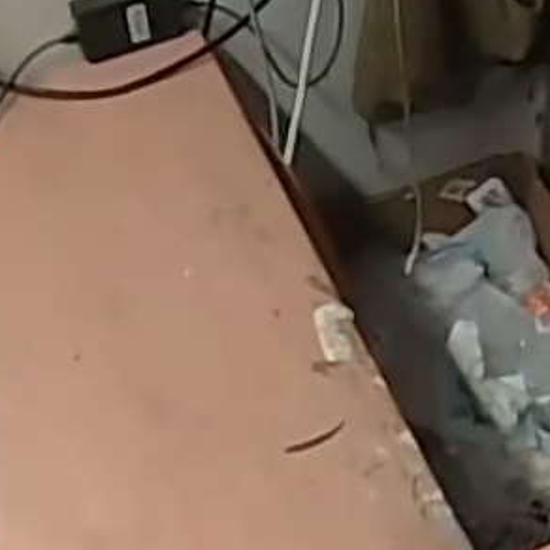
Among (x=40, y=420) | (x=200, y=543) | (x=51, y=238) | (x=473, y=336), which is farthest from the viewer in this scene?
(x=473, y=336)

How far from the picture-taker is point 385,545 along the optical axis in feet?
2.117

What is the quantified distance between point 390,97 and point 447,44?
0.074 metres

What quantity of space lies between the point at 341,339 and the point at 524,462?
0.352m

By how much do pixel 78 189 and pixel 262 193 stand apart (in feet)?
0.445

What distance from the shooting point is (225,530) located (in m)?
0.666

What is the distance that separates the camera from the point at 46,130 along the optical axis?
0.897 meters

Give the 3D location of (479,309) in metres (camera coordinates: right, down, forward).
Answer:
(0.201, 0.034, 1.146)

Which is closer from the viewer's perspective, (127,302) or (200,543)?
(200,543)

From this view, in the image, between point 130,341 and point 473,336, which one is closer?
point 130,341

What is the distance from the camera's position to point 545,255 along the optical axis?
1232 mm

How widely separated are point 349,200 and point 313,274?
1.383ft

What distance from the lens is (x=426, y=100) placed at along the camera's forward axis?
106.9 centimetres

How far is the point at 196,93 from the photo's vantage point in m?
0.914

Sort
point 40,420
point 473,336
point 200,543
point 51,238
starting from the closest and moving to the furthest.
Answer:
1. point 200,543
2. point 40,420
3. point 51,238
4. point 473,336

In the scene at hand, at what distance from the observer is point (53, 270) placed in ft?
2.624

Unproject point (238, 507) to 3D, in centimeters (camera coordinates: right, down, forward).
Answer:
(-2.1, 13.6, 67.7)

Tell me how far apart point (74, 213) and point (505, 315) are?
1.590 feet

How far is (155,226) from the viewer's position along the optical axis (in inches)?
32.32

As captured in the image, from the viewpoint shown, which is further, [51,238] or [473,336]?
[473,336]

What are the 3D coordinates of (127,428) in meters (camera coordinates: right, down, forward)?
(-0.091, 0.095, 0.719)

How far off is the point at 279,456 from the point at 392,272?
0.487 metres

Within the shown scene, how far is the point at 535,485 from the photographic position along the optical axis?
101.1 centimetres
